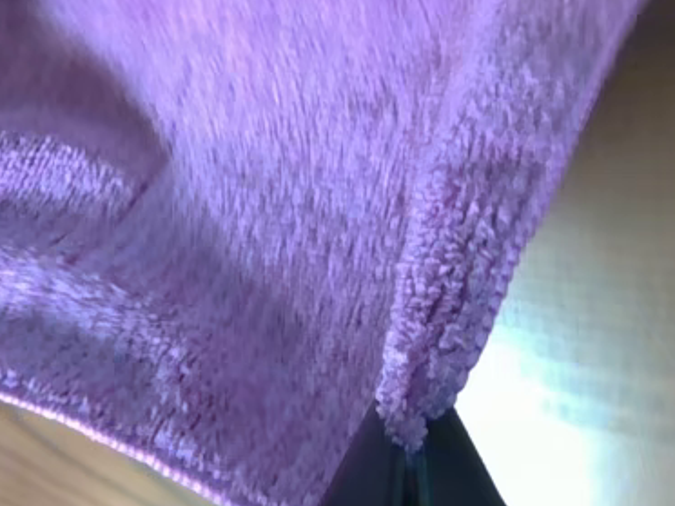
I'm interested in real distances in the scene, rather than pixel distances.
Q1. How far would I have to move to get from pixel [269, 107] to pixel [293, 11] in a straight line? Roughly is fine.
A1. 0.03 meters

Q2. How far would I have to move to get from pixel [552, 496] to pixel [253, 278] in a straight line? Roughly is fine.
A2. 0.12 meters

Q3. How far would I have to move to get from pixel [603, 265] to pixel [40, 503] in a straight line? Roughly is fine.
A3. 0.32 meters

